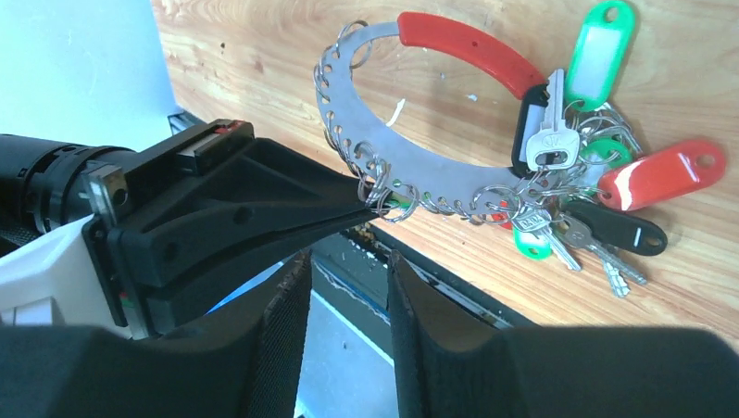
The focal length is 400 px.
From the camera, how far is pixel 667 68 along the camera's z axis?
6.58 inches

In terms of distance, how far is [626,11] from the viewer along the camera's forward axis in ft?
0.552

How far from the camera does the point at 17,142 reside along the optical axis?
193 millimetres

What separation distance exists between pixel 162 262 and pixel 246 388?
0.310ft

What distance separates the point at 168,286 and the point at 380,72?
0.212 meters

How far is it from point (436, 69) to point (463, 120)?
0.121ft

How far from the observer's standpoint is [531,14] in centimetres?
20.0

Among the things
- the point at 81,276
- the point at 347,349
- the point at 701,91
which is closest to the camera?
the point at 81,276

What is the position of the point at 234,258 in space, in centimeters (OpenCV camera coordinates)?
(-5.8, 2.1, 17.1)

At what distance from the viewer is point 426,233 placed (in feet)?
1.051

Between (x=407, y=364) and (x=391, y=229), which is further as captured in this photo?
(x=391, y=229)

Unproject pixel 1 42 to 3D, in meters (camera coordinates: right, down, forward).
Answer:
(-0.542, -0.246, 0.573)

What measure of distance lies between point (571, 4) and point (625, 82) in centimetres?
4.5

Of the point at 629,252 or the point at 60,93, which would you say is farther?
the point at 60,93

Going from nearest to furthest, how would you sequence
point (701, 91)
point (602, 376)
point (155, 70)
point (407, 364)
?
point (602, 376) < point (407, 364) < point (701, 91) < point (155, 70)

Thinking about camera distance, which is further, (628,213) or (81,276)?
(628,213)

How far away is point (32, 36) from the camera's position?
0.593m

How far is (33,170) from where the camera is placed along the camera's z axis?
0.582ft

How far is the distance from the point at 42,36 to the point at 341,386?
27.49 inches

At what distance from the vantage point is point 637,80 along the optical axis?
0.579ft

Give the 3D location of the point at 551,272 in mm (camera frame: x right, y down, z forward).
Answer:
(112, 39, 246)

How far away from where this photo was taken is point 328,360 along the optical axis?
574 millimetres

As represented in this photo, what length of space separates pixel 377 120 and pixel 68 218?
5.72 inches
